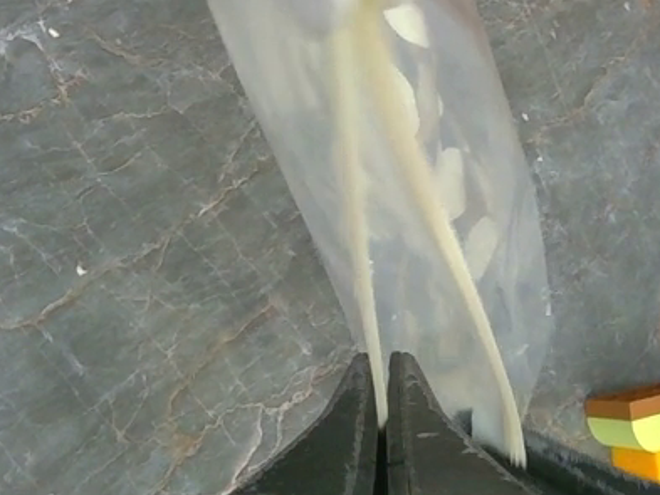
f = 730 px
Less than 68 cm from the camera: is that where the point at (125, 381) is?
yes
